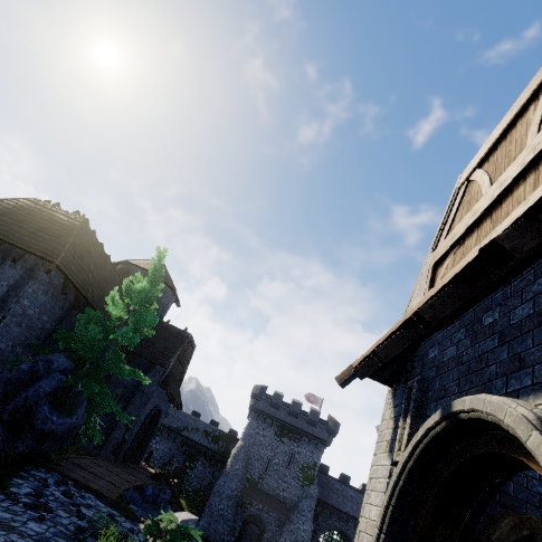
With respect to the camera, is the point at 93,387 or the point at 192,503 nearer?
the point at 93,387

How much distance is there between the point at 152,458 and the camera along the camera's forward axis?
4680 cm

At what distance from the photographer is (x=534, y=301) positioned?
3.70 metres

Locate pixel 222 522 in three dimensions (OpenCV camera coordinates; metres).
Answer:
(-5.48, 27.49, 41.07)

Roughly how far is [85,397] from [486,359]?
1377cm

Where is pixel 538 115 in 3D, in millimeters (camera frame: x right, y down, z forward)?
(3807, -2249, 5170)

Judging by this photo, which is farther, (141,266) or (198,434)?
(198,434)

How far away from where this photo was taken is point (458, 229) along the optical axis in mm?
6470

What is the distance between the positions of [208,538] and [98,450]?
2610 centimetres

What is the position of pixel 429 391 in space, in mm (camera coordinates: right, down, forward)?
(2236, 1691, 5323)

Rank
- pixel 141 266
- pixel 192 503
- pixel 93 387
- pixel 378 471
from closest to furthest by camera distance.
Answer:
pixel 378 471 < pixel 93 387 < pixel 141 266 < pixel 192 503

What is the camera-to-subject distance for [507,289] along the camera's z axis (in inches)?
168

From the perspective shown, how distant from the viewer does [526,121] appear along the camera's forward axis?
556 cm

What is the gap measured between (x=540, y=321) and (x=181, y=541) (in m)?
8.21

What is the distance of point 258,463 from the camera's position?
44.9 m

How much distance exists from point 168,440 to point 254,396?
12736mm

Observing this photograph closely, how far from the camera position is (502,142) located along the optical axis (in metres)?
6.23

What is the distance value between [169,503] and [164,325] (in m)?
11.2

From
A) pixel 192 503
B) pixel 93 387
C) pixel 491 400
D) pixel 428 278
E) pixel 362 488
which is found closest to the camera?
pixel 491 400

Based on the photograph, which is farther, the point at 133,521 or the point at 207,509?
the point at 207,509

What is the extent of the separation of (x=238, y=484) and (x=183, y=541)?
4010cm

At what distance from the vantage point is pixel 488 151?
21.5ft

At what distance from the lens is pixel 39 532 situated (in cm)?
725
